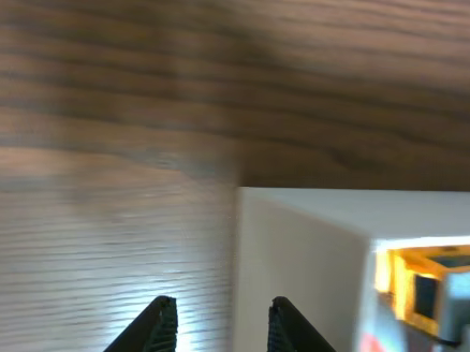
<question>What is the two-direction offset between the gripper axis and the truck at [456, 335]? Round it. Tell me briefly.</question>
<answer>Move 9 centimetres right and 4 centimetres down.</answer>
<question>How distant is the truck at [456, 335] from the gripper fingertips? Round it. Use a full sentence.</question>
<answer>The gap between the jaw tips and the truck at [456, 335] is about 10 centimetres.</answer>
